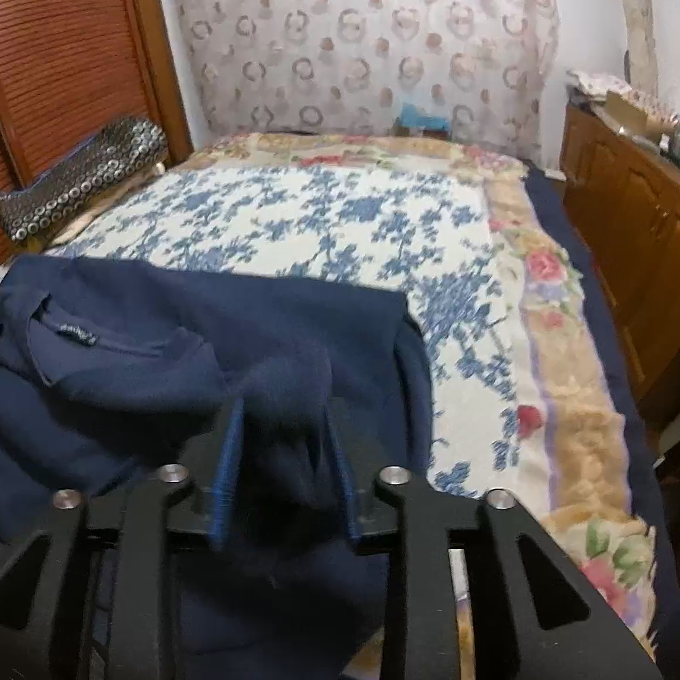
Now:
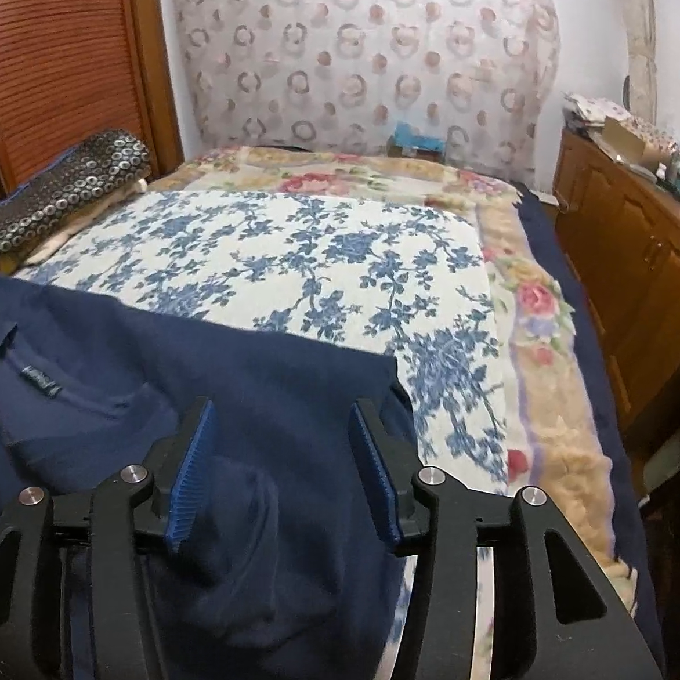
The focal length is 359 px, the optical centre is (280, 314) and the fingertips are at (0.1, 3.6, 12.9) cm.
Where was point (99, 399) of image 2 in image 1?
[136, 343]
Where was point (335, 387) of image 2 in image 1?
[354, 318]
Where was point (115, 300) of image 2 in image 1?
[145, 262]
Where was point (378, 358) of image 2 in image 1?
[392, 294]
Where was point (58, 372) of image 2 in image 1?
[94, 327]
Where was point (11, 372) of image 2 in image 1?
[49, 331]
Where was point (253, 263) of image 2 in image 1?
[272, 226]
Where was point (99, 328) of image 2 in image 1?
[132, 287]
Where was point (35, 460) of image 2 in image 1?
[75, 392]
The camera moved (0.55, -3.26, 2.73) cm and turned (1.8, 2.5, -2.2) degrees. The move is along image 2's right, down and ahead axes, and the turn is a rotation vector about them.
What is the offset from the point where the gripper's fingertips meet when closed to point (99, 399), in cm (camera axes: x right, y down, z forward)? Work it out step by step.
Same point in image 1: (136, 343)
Lens distortion: too large to triangulate
Depth by eye: about 23.0 cm
Right of the camera: about -13.1 cm
Down from the camera: about 6.2 cm
From the fingertips = (right, down, depth) - fingertips = (-13.1, 6.2, 23.0) - (0.1, 3.6, 12.9) = (-13.2, 2.6, 10.1) cm
If I closed now, would that point be between the fingertips? no
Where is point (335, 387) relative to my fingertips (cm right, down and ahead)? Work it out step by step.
Same point in image 1: (354, 318)
Lens distortion: small
With the camera's turn undone = (354, 318) rotated by (-1.8, -2.5, 2.2) degrees = (337, 332)
Parallax in y = 332 - 387 = -55 px
Pixels from centre = 332 - 314 = 18 px
Depth = (focal length * move down - pixels from centre * move ahead) / parallax = (359 * (-3.26) - 18 * 2.73) / (-55) = (-1170.34 - 49.14) / (-55) = -1219.48 / (-55) = 22.2 cm
Right of the camera: about 3.5 cm
Down from the camera: about 4.7 cm
From the fingertips = (right, down, depth) - fingertips = (3.5, 4.7, 22.2) - (0.1, 3.6, 12.9) = (3.4, 1.1, 9.3) cm
If I closed now, would that point be between the fingertips? no
